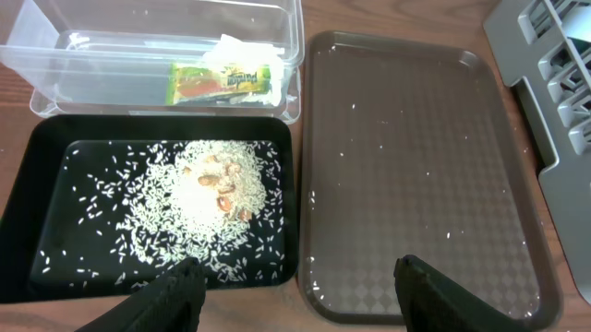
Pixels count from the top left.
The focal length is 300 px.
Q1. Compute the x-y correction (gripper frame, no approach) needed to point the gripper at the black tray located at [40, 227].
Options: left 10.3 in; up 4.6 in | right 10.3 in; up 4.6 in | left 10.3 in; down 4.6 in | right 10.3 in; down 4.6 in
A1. left 10.3 in; down 4.6 in

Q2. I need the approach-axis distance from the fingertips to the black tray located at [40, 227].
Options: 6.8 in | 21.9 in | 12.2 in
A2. 6.8 in

